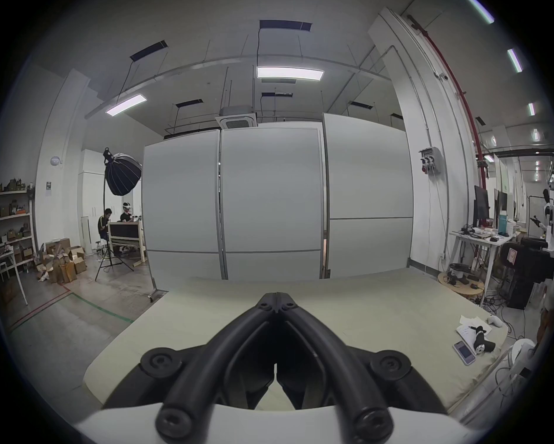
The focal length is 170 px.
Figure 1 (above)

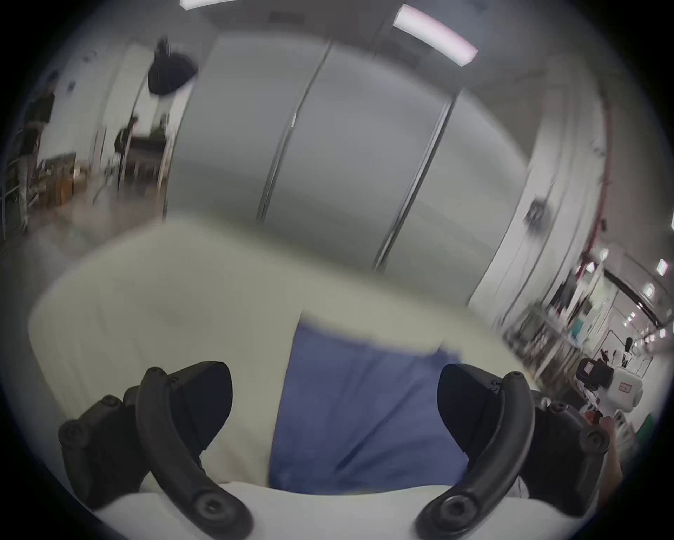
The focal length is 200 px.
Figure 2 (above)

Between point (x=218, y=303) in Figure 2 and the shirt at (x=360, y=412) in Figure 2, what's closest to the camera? the shirt at (x=360, y=412) in Figure 2
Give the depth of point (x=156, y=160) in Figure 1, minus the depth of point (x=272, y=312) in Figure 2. 3.0 feet
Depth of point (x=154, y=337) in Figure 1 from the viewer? about 1.6 feet
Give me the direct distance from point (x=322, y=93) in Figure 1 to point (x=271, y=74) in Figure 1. about 14.2 feet
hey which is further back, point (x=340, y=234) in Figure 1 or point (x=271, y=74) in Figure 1 point (x=271, y=74) in Figure 1
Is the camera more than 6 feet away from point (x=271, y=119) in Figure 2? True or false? false
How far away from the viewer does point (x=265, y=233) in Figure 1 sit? about 5.2 feet
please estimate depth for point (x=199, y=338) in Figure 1 about 1.9 feet
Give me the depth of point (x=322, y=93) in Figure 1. about 17.4 feet
